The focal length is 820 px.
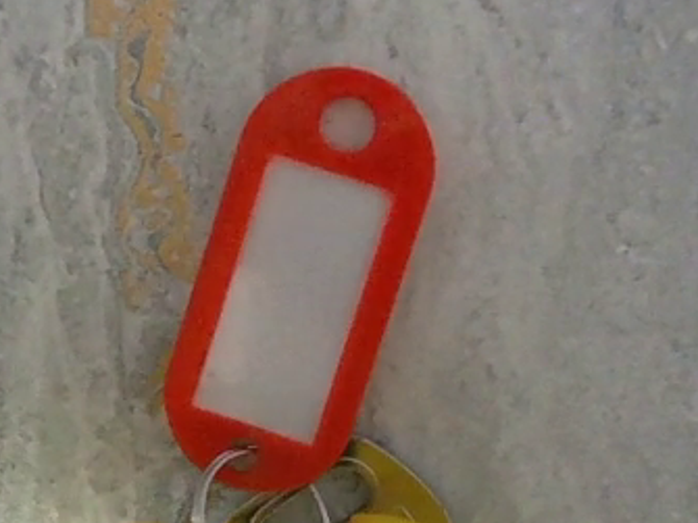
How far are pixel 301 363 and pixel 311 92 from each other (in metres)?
0.031

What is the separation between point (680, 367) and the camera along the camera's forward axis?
97mm

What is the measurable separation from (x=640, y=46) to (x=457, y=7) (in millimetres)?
20

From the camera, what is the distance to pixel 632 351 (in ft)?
0.318

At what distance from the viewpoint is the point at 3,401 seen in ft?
0.309

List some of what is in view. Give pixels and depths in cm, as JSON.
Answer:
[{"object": "keys", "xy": [282, 376], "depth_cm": 9.4}]

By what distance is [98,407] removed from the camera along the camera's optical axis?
0.311 ft

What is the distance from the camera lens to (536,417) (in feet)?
0.320

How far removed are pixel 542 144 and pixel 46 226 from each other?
0.188 ft

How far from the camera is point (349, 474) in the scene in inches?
3.81

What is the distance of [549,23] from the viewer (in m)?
0.092

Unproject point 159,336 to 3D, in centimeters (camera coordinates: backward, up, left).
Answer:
(-9.4, -0.9, 2.2)

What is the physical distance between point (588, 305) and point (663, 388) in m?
0.013

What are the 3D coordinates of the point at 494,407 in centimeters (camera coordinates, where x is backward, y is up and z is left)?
(-9.7, -1.7, -1.7)

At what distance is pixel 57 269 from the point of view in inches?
3.65
